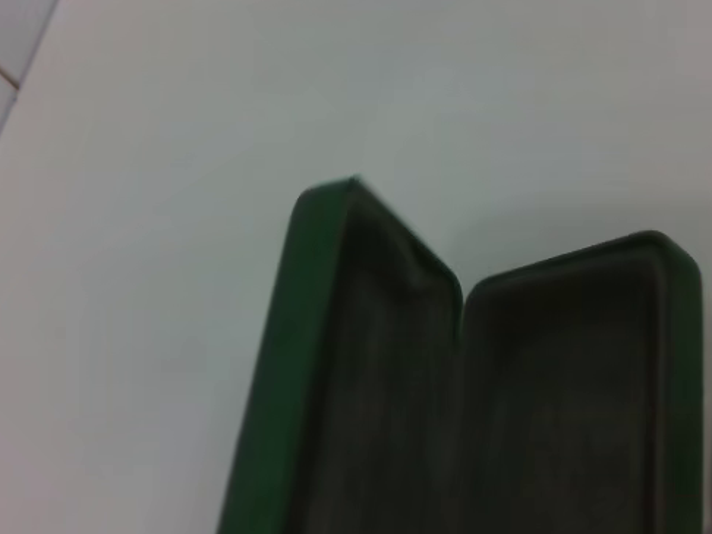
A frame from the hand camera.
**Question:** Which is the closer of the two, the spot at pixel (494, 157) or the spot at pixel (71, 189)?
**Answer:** spot at pixel (494, 157)

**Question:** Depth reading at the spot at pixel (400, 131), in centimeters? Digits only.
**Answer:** 32.6

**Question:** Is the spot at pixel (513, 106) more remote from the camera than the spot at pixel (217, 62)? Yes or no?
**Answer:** no

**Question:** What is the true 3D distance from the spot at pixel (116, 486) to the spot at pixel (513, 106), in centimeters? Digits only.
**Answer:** 18.9

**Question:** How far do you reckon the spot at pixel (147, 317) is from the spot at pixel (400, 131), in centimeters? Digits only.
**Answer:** 11.9

